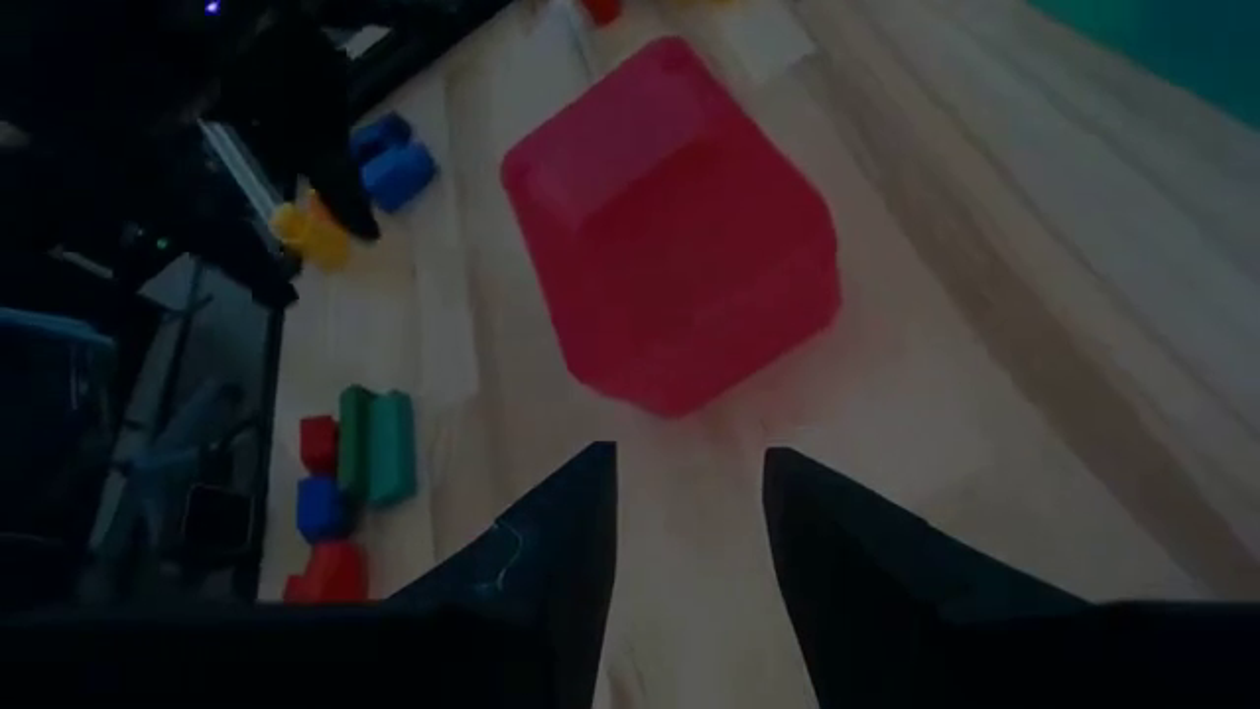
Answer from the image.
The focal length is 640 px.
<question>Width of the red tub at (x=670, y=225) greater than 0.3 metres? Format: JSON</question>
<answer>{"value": false}</answer>
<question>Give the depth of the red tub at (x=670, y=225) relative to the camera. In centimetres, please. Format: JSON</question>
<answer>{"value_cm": 37.9}</answer>
